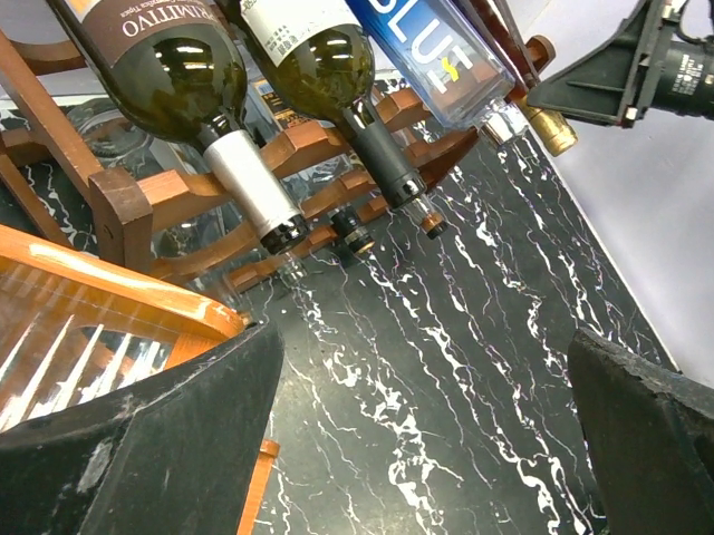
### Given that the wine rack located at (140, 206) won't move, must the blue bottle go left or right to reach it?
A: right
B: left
B

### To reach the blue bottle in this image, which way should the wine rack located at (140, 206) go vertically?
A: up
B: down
A

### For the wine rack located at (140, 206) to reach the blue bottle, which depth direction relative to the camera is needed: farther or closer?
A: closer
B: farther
B

